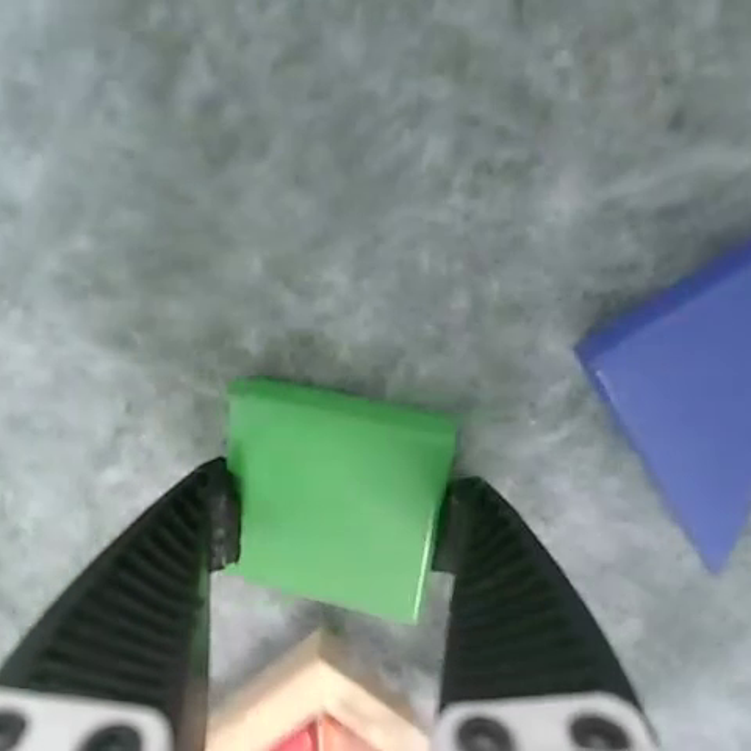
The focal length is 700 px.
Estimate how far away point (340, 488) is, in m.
0.11
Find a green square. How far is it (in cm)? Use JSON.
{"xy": [340, 498], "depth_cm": 11.3}
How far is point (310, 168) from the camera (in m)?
0.11
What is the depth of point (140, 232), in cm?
11.4
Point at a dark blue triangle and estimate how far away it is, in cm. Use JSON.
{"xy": [728, 368], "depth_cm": 10.5}
